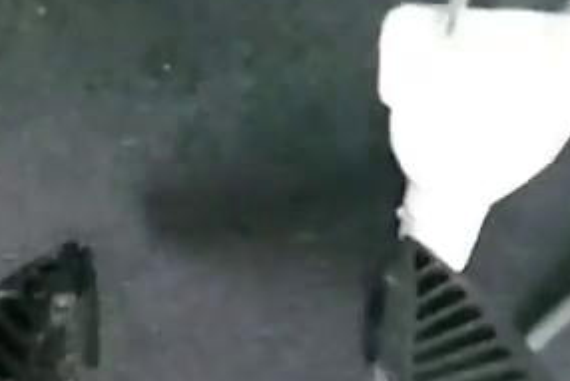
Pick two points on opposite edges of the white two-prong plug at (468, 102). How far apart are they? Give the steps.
Real span ≈ 2.7 cm
Edges: (383, 21), (541, 171)
Span in the image = sqrt((541 - 383)^2 + (171 - 21)^2) = 218 px
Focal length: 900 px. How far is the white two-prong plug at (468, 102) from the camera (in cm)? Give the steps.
Distance from the camera = focal length * real span / span in the image = 900 * 2.7 / 218 = 11.1 cm
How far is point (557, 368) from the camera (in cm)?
14.7
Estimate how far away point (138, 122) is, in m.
0.124
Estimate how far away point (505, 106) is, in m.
0.102
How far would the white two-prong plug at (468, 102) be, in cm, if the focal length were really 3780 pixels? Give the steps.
Distance from the camera = focal length * real span / span in the image = 3780 * 2.7 / 218 = 46.8 cm
